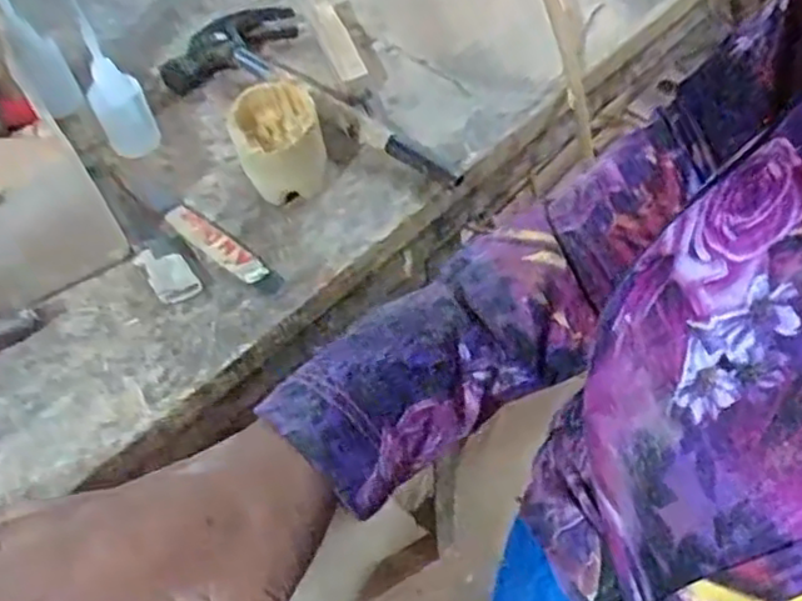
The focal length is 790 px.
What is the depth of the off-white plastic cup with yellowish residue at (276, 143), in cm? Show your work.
Endpoints: (257, 83), (291, 202)
Actual size: about 8.0 cm
Size in the image = sqrt((291 - 257)^2 + (202 - 83)^2) = 124 px
Depth = focal length * actual size / size in the image = 790 * 8.0 / 124 = 51.0 cm
